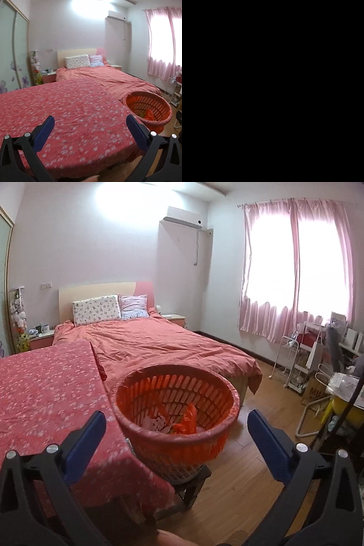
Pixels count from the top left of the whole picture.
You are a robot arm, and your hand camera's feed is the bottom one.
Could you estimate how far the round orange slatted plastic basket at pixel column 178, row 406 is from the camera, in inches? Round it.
21 inches
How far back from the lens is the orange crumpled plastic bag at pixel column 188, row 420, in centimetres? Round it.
39 centimetres
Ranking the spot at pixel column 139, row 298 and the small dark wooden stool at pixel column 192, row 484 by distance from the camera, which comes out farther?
the spot at pixel column 139, row 298
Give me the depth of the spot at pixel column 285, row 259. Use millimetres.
1719 millimetres
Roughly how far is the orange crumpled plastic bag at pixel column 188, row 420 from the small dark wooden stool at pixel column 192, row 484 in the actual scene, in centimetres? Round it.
23 centimetres
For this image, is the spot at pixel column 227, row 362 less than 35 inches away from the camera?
no
